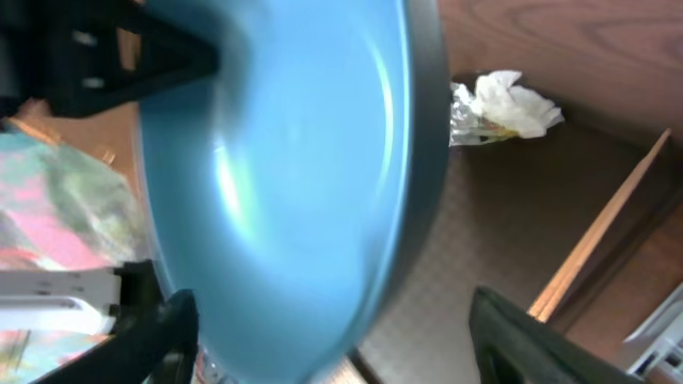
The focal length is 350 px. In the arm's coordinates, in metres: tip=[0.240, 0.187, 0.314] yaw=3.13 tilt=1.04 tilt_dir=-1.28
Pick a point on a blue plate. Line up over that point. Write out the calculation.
Blue plate: pixel (295, 144)
Where the gripper would land: (485, 374)
Gap right in the picture ~ -0.034 m
Gap up in the picture ~ 0.085 m
Picture right, in the arm's axes = (cos(yaw), sin(yaw)) = (cos(3.13), sin(3.13)) = (-1.000, 0.012)
Picture up, in the arm's axes = (-sin(yaw), cos(yaw)) = (-0.012, -1.000)
Move = gap right * picture right + gap up * picture up = -0.034 * (-1.000, 0.012) + 0.085 * (-0.012, -1.000) = (0.033, -0.085) m
New position = tip + move = (0.240, 0.187) + (0.033, -0.085) = (0.273, 0.102) m
Length of the move = sqrt(0.033**2 + (-0.085)**2) = 0.091 m
Lined up already (within 0.02 m)? 0.091 >= 0.02, so no
